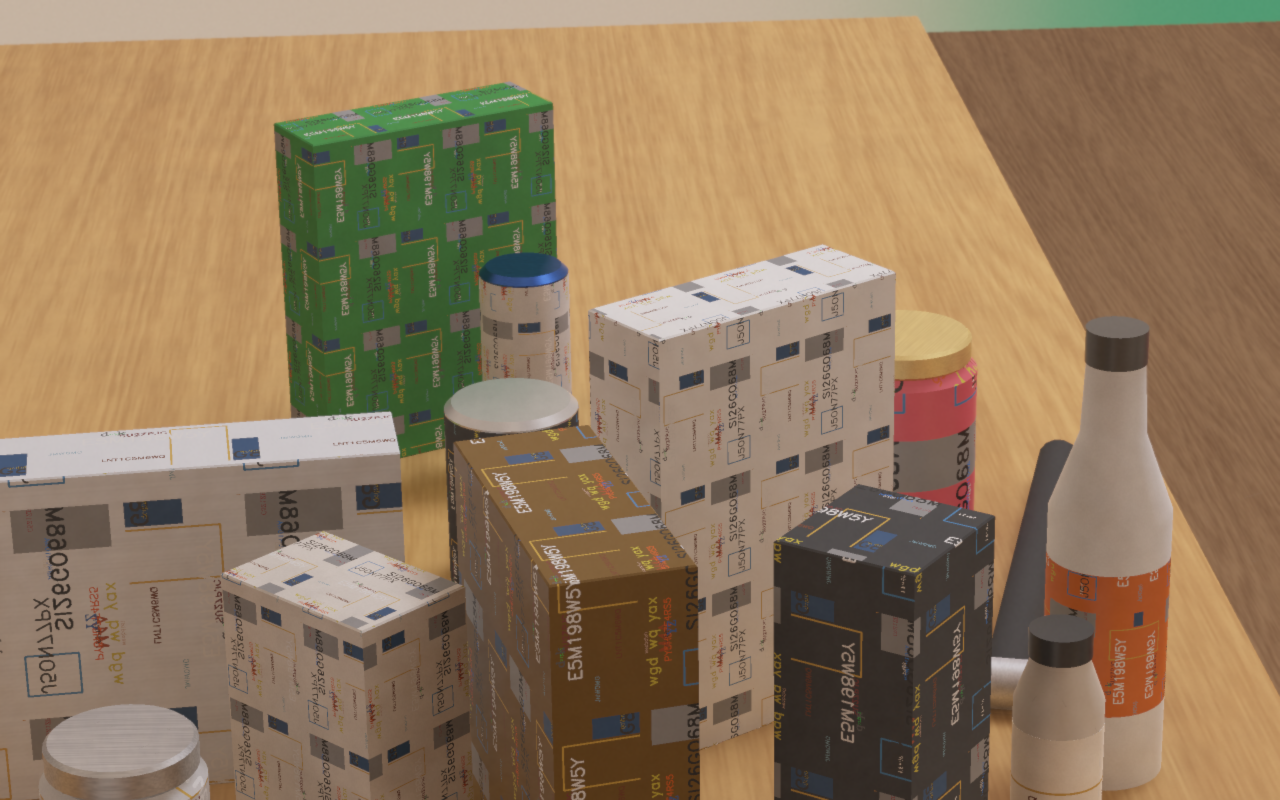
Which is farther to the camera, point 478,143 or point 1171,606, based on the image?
point 478,143

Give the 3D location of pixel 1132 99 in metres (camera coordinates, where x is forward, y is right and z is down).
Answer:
(5.726, 0.856, -0.522)

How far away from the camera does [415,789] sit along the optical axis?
1.477m

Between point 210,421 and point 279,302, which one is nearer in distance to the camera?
point 210,421

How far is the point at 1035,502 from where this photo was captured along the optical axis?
1.882m

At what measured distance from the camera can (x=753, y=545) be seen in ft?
5.379

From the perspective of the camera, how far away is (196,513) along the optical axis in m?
1.579

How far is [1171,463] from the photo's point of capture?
421.2 cm

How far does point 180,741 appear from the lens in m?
1.425

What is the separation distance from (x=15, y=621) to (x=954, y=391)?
1.764 feet

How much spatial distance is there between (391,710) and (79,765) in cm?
13.9

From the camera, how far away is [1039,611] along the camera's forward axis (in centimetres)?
175.7

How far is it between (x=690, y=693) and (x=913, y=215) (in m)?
1.093

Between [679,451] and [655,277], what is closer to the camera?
[679,451]

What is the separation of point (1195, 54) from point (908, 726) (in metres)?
4.734

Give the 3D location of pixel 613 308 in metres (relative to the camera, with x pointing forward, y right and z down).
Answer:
(1.603, -0.013, -0.045)

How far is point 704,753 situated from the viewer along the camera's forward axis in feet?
5.433
